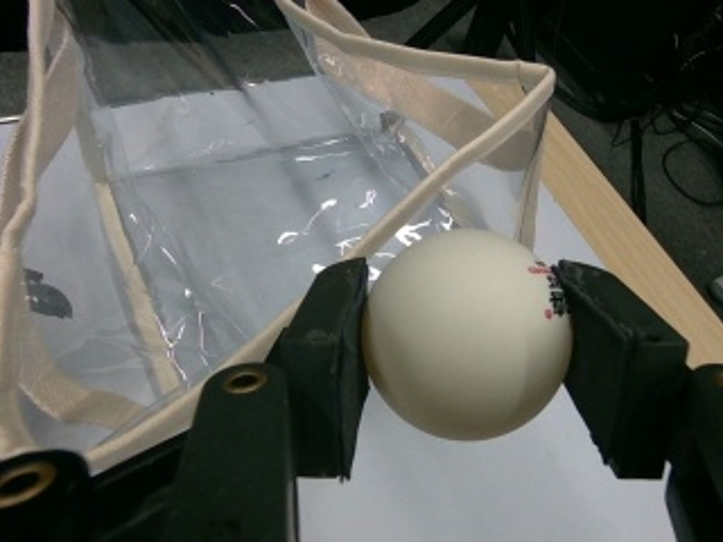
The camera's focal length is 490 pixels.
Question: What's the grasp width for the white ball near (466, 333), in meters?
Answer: About 0.036 m across.

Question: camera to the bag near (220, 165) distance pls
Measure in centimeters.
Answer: Close to 38.0 cm.

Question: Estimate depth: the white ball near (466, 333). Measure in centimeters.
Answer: Somewhere near 8.1 cm.

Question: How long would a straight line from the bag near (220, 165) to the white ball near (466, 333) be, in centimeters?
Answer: Around 35.3 cm, point to point.

